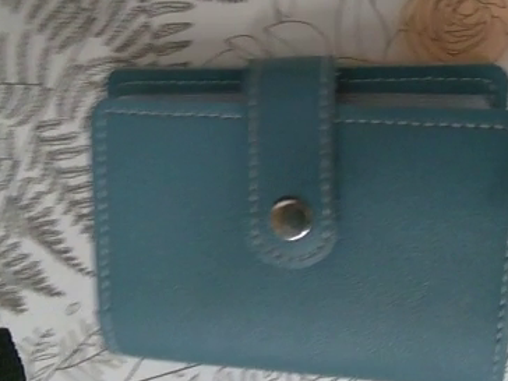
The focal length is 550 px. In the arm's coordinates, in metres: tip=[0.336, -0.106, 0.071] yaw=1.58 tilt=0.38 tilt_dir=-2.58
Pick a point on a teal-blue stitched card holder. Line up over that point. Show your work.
Teal-blue stitched card holder: at (310, 228)
Going straight down, the gripper lands at: (309, 271)
Error right in the image: about 0.001 m
Error up in the image: about 0.012 m
Image right, in the arm's axes = (cos(yaw), sin(yaw)) = (cos(1.58), sin(1.58)) = (-0.009, 1.000)
Image up, in the arm's axes = (-sin(yaw), cos(yaw)) = (-1.000, -0.009)
Move = error right * image right + error up * image up = 0.001 * (-0.009, 1.000) + 0.012 * (-1.000, -0.009) = (-0.012, 0.001) m
Goal = tip + move = (0.336, -0.106) + (-0.012, 0.001) = (0.324, -0.105) m
Distance to move = sqrt((-0.012)^2 + 0.001^2) = 0.012 m
Lined up to begin with (within 0.02 m)? 0.012 < 0.02, so yes
